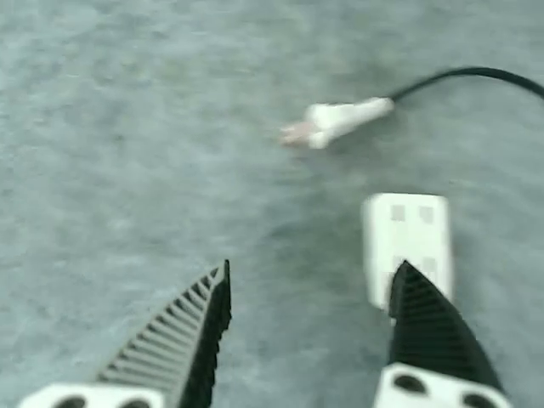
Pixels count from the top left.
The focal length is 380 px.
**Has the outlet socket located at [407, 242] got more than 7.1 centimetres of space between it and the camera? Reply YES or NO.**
YES

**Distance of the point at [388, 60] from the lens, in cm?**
19.3 centimetres

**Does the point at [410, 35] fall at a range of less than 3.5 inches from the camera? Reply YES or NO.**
NO

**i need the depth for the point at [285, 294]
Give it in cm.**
17.7 centimetres

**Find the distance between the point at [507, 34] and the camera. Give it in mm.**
199 millimetres

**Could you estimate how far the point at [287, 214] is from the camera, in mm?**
181 millimetres

